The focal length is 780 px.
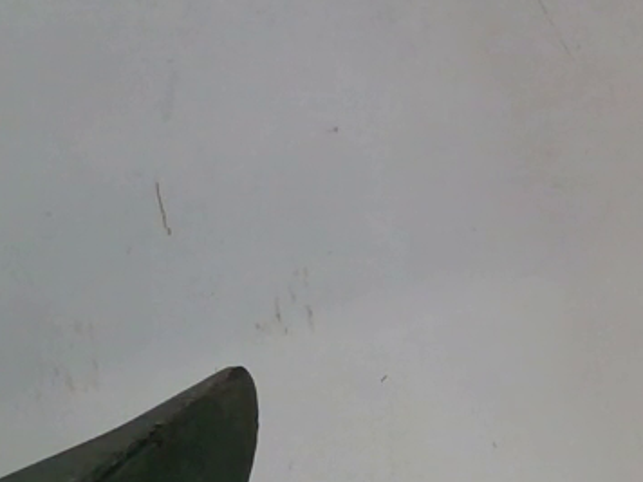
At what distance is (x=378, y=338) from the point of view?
0.343 metres

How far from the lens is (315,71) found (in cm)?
38.1

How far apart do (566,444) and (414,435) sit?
0.067 m

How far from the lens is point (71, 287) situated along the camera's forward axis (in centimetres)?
36.2

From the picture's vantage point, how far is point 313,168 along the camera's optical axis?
1.205ft

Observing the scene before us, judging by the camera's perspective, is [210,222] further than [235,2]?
No

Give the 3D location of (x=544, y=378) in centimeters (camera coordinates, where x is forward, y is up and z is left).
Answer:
(33.1, -6.1, -9.9)

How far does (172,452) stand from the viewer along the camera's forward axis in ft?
0.372

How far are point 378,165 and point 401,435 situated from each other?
0.124 meters

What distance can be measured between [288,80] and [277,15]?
0.034 metres

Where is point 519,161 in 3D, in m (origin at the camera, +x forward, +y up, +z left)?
(0.359, 0.038, -0.093)

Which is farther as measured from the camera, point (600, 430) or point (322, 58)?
point (322, 58)

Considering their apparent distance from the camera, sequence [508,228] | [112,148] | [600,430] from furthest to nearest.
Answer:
[112,148] > [508,228] > [600,430]

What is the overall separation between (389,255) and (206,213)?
8.3cm

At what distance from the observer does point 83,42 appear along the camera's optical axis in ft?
1.294

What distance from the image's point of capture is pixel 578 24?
1.234 feet

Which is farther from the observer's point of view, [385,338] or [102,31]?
[102,31]

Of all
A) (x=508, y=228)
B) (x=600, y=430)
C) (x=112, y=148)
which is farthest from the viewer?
(x=112, y=148)

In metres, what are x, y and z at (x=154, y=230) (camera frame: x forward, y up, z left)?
(0.366, 0.004, 0.071)

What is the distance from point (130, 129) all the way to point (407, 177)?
0.126m

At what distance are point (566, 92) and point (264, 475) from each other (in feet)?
0.737

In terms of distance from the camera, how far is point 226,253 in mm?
360

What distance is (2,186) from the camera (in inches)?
14.88
